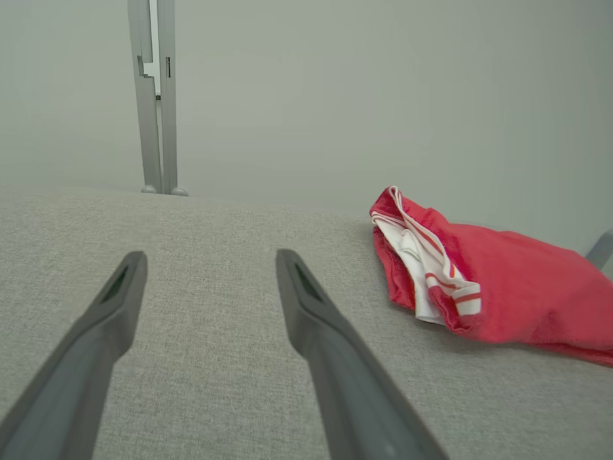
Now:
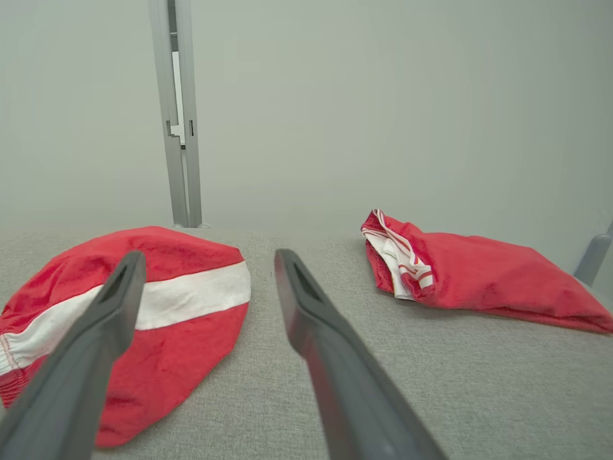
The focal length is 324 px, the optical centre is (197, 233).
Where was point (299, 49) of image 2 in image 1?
out of view
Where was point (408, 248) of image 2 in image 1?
[439, 250]
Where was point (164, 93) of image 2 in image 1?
[136, 19]
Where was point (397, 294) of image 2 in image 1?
[420, 314]
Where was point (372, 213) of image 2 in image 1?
[387, 192]
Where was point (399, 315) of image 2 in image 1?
[421, 345]
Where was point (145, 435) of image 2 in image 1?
out of view
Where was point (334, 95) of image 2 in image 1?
[346, 40]
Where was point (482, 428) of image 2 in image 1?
out of view
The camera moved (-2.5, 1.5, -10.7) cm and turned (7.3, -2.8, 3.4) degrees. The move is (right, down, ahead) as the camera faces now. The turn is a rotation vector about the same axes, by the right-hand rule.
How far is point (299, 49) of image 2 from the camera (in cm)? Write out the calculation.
Match in image 1: out of view, so can't triangulate
Depth by eye ≈ 64.6 cm
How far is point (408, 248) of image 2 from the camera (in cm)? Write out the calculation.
Match in image 1: (439, 250)
Lens distortion: small
Corrected for the turn = (439, 250) rotated by (-7.3, 2.8, -3.4) degrees = (470, 278)
Disparity in x = 470 - 408 = 62 px
Pixels from centre = 470 - 197 = 273 px
Depth = (focal length * move right - pixels from centre * move ahead) / disparity = (324 * (-2.5) - 273 * (-10.7)) / 62 = (-810 - (-2921.1)) / 62 = 2111.1 / 62 = 34.0 cm
